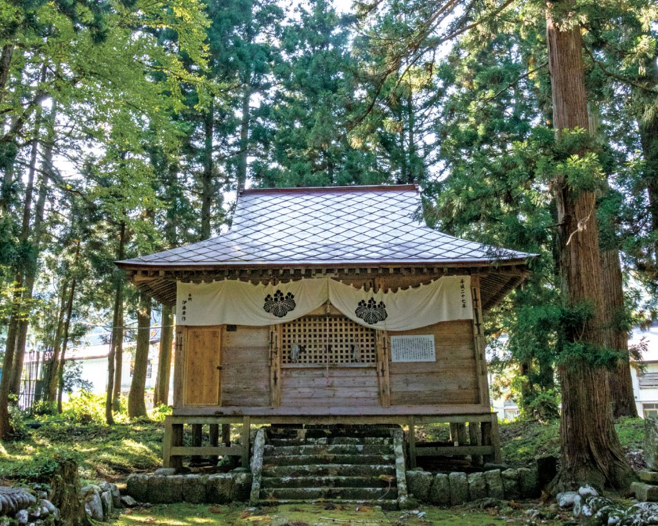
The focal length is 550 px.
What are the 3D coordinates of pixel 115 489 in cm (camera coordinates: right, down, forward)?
(-305, 324, 794)

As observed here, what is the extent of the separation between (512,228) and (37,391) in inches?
740

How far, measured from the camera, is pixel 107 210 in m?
14.8

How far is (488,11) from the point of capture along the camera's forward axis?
10.2 m

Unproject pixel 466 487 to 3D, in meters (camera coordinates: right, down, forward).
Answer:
(2.04, 3.34, 8.24)

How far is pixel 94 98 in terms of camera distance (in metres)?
13.0

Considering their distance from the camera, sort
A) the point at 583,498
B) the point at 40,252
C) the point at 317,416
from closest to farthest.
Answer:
the point at 583,498
the point at 317,416
the point at 40,252

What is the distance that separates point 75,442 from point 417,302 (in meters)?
9.13

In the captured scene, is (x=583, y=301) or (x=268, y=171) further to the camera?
(x=268, y=171)

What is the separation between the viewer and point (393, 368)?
10.8 metres

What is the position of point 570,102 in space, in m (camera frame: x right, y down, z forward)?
(3.82, -2.54, 8.76)

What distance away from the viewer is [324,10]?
25625 millimetres

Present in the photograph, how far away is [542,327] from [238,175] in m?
17.0

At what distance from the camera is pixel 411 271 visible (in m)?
10.6

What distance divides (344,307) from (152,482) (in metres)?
4.56

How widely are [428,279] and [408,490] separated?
417cm

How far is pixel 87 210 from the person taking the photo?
49.7 feet

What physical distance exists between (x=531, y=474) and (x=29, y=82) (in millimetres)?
14144

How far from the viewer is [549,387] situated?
1636cm

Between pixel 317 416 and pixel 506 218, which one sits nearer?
pixel 506 218

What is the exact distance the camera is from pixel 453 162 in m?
20.6

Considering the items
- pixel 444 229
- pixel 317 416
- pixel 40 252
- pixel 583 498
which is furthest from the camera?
pixel 40 252
